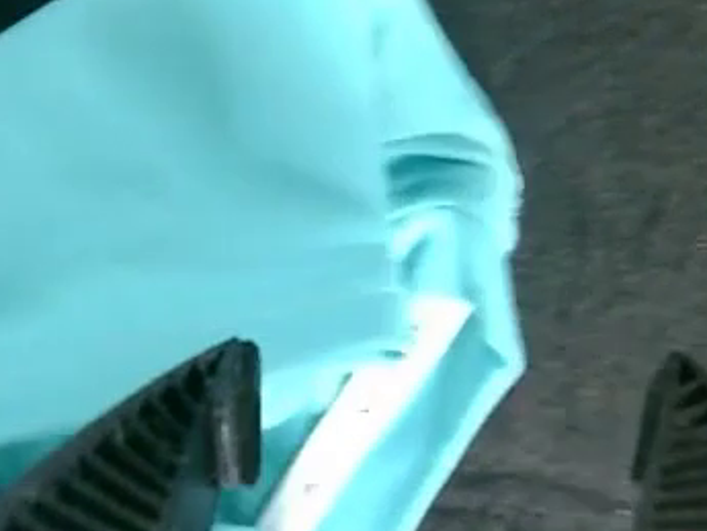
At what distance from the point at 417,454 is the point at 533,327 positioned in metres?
0.033

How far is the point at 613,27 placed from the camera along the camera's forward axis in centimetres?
17.5

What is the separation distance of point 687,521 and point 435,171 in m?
0.086

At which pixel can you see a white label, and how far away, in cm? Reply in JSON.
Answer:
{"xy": [355, 437], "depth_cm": 17.1}

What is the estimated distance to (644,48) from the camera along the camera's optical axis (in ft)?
0.577

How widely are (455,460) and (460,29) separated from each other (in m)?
0.081

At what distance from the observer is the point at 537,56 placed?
176 mm

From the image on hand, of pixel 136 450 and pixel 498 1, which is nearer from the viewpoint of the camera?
pixel 136 450

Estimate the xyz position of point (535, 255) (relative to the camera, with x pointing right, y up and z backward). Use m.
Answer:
(0.035, 0.002, -0.181)

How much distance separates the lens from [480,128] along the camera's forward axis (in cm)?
16.8

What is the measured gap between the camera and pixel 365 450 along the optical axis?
0.172 metres

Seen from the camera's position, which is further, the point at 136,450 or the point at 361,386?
the point at 361,386

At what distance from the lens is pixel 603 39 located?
0.176m

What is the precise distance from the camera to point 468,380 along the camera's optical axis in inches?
6.87

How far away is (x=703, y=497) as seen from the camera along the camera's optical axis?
3.87 inches

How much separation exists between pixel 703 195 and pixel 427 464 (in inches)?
2.85

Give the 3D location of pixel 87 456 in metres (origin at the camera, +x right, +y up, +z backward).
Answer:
(-0.029, -0.020, -0.100)
